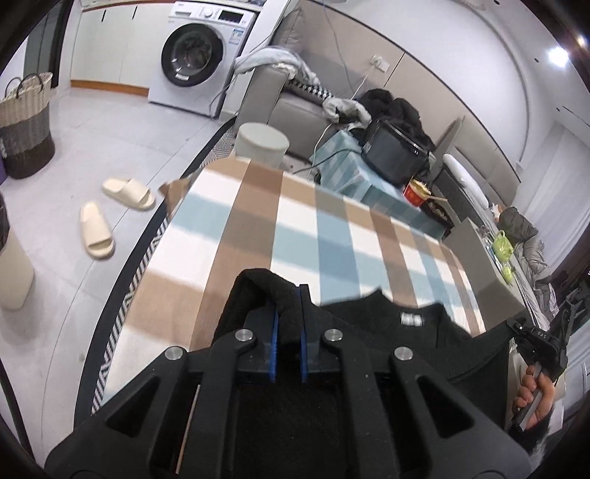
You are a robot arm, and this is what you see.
depth of point <227, 364> 0.06 meters
Is point <341, 64> or point <139, 78> the nearer one? Point <139, 78>
What's the distance to point <475, 184> from the camera position? 2.01 meters
